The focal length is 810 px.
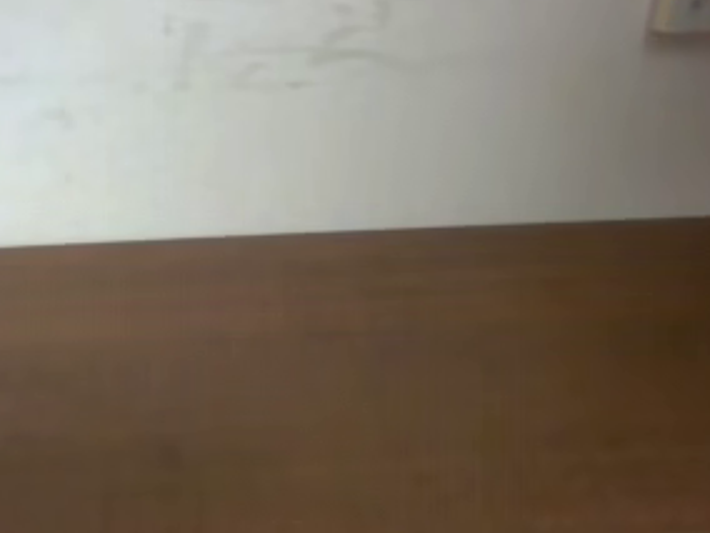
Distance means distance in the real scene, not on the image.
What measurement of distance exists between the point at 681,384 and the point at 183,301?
0.966ft

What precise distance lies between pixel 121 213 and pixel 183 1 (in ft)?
0.526

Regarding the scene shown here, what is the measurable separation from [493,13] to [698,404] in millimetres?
299

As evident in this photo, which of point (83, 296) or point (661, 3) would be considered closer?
point (83, 296)

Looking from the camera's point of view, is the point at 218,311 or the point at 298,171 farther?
the point at 298,171

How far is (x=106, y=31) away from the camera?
54.7 cm

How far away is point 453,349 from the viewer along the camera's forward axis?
488 millimetres

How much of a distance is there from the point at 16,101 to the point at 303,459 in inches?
13.55

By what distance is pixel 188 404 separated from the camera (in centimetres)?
42.0

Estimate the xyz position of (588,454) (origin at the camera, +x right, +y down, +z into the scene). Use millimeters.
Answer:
(110, 90, 405)

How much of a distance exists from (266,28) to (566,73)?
0.220 meters

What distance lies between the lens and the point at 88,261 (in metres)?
0.575

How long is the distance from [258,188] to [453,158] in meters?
0.148

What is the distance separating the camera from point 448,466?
0.387 meters

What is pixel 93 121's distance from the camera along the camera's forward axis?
57.0 centimetres

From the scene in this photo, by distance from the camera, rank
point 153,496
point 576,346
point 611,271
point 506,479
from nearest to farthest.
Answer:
1. point 153,496
2. point 506,479
3. point 576,346
4. point 611,271

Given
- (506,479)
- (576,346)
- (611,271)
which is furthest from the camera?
(611,271)

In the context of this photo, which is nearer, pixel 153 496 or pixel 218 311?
pixel 153 496

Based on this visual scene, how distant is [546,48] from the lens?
2.024ft

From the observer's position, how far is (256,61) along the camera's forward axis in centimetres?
57.7

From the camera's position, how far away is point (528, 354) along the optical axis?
0.486m

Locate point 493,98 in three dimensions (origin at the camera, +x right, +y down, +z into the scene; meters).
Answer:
(0.097, -0.121, 0.625)

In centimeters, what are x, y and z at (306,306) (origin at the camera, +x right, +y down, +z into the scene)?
(-3.3, 2.6, 52.8)
